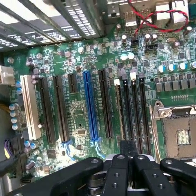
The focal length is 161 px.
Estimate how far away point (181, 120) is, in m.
0.207
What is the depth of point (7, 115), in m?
0.219
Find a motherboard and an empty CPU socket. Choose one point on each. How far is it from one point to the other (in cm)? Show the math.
Motherboard: pixel (86, 61), depth: about 21.3 cm
Empty CPU socket: pixel (183, 135), depth: about 20.8 cm
Gap in the image plane: about 16.0 cm
Depth gap = 21.3 - 20.8 = 0.5 cm
Straight-line distance = sqrt(gap in the image plane^2 + depth gap^2) = sqrt(16.0^2 + 0.5^2) = 16.0 cm
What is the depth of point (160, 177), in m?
0.082
